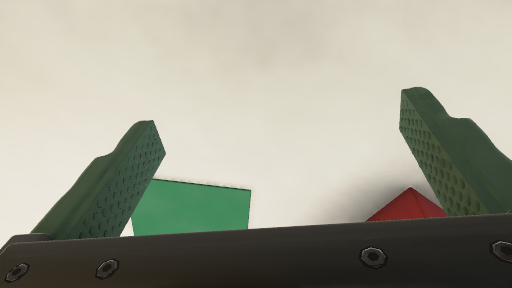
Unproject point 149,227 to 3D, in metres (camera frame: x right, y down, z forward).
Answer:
(-0.092, 0.072, 0.284)

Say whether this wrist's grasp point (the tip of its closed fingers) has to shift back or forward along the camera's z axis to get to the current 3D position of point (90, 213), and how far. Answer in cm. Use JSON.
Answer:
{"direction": "back", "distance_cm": 4.6}

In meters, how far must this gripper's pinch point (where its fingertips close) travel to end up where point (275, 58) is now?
0.06

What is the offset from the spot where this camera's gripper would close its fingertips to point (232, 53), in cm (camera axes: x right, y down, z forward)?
(-2.2, -4.6, 4.8)

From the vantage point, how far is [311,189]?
9.83 inches

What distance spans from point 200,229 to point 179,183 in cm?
5.0

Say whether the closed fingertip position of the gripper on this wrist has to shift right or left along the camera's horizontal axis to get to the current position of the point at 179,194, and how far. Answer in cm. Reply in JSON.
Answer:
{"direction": "left", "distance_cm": 6.8}

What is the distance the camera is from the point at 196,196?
0.855 ft

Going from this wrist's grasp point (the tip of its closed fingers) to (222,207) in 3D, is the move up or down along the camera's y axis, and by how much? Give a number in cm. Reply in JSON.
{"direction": "down", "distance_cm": 6.0}

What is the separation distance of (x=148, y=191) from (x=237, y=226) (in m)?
0.08

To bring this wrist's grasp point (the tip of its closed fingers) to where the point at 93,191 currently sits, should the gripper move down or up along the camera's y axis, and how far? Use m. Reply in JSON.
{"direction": "down", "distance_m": 0.025}

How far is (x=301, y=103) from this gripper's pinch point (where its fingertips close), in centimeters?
6.7

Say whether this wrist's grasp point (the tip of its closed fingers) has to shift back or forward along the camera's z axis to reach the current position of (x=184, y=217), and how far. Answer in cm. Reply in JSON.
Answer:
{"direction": "forward", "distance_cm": 12.2}

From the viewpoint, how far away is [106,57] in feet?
0.69

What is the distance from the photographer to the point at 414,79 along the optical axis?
0.653 ft

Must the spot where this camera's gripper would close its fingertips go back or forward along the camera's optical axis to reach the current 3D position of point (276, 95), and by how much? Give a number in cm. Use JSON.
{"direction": "forward", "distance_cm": 6.0}

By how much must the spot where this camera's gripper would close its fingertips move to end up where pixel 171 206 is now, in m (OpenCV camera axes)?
(-0.077, 0.060, 0.116)

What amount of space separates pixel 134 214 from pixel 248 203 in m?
0.10

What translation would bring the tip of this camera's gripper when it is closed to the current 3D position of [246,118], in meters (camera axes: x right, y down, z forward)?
(-0.014, -0.008, 0.071)

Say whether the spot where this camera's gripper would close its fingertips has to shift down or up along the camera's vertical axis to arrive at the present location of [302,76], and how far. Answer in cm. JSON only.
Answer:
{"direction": "up", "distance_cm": 3.3}
